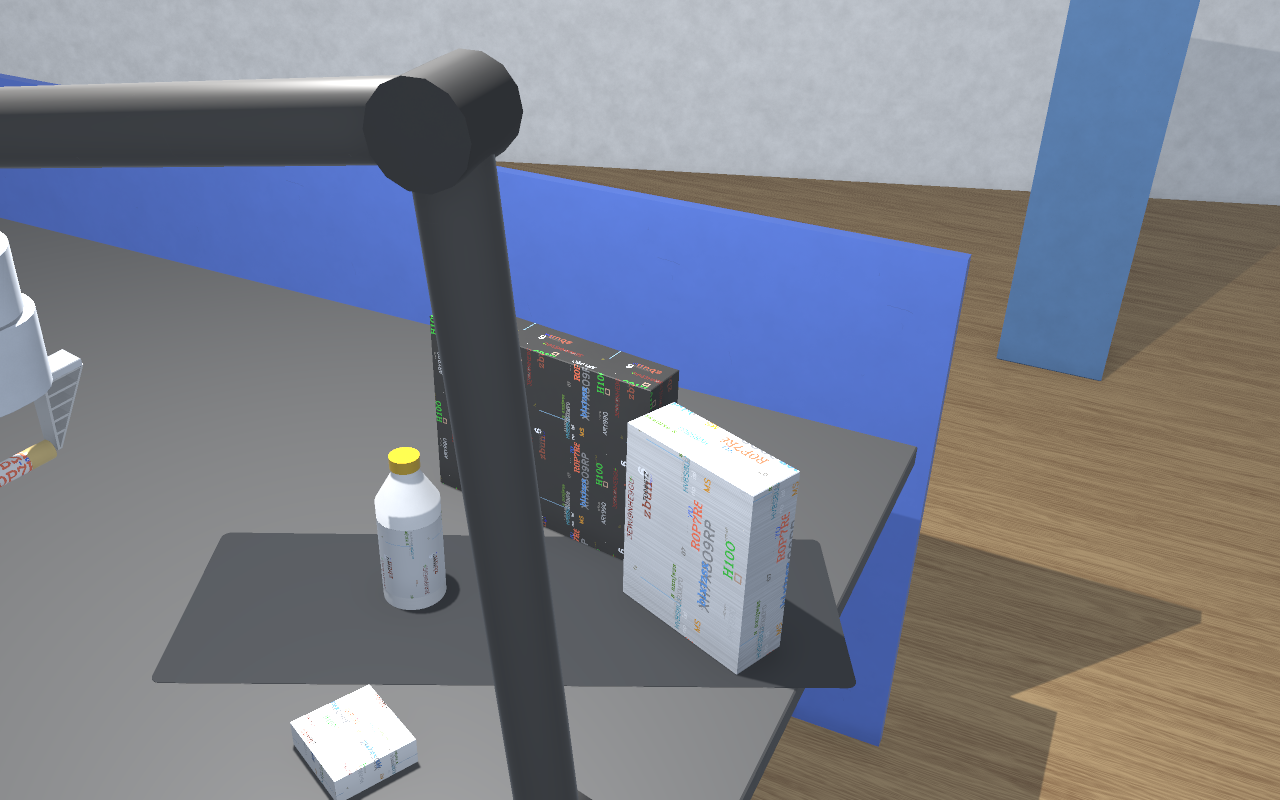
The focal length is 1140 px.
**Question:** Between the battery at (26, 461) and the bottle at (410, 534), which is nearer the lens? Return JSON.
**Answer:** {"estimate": "battery"}

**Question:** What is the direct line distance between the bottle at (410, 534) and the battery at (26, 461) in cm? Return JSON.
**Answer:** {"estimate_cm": 40.7}

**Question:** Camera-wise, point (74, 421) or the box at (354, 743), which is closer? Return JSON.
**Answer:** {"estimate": "box at (354, 743)"}

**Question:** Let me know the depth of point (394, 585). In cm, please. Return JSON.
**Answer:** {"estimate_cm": 114.7}

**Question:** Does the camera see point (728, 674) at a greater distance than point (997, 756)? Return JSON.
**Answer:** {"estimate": false}

